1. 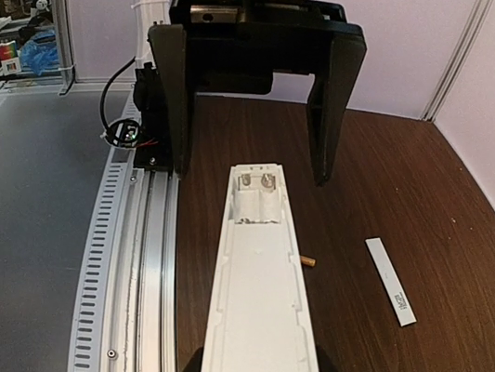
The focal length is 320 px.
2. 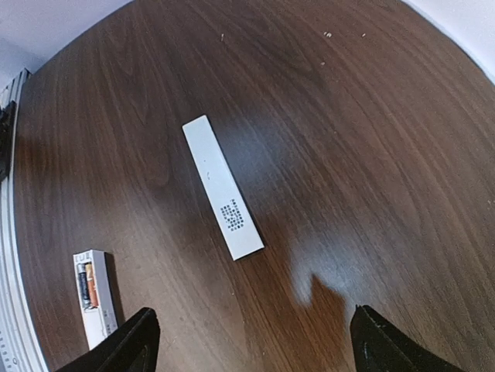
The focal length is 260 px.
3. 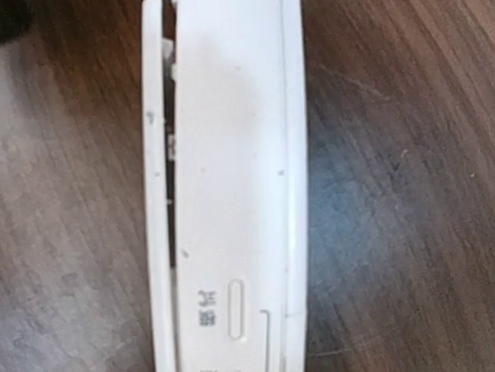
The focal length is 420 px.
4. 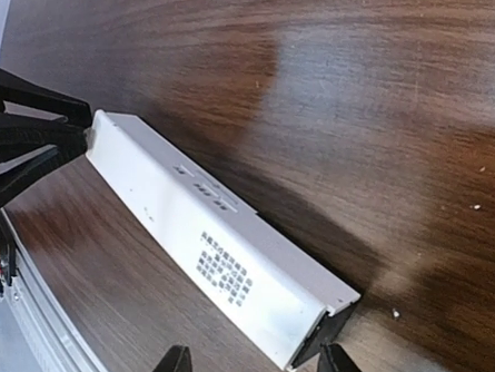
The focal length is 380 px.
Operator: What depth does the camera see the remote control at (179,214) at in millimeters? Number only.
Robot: 139
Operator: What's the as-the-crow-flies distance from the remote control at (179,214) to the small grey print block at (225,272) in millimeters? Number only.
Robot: 29
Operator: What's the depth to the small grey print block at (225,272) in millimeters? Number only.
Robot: 124
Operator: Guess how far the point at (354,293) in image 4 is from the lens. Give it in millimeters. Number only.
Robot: 113
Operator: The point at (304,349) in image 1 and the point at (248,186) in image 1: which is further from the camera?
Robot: point at (248,186) in image 1
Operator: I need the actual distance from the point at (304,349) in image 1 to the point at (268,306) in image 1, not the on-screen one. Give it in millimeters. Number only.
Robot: 17
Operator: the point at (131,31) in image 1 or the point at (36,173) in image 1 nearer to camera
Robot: point at (36,173) in image 1
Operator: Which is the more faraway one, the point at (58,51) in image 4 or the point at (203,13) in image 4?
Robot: point at (58,51) in image 4
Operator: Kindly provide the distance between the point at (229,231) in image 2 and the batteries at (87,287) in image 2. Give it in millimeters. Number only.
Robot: 157
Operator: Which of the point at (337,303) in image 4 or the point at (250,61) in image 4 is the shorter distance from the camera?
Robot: point at (337,303) in image 4
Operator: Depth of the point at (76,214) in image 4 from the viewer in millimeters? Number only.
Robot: 265
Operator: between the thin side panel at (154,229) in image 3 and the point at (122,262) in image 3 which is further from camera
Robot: point at (122,262) in image 3
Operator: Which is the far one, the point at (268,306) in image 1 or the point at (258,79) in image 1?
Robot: point at (258,79) in image 1
